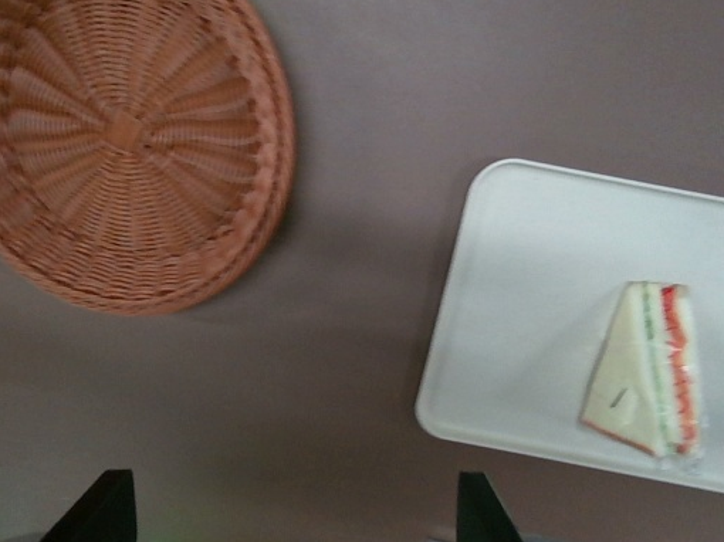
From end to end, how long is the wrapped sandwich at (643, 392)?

Around 0.137 metres.

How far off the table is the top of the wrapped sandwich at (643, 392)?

Around 0.092 metres.

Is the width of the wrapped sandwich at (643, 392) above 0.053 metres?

Yes.

